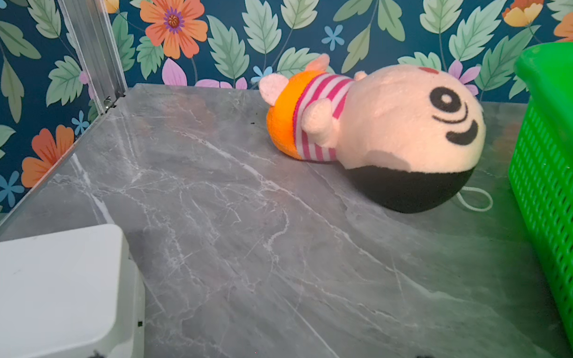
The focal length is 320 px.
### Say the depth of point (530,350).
Roughly 7.3 inches.

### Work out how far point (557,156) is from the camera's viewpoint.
Maybe 8.2 inches.

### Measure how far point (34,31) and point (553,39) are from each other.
Somewhere around 24.0 inches.

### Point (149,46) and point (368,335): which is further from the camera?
Probably point (149,46).

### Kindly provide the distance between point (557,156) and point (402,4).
Somewhere around 10.4 inches.

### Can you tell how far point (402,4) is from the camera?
I'd estimate 15.6 inches.

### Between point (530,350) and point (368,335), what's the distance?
Roughly 3.6 inches in a straight line.

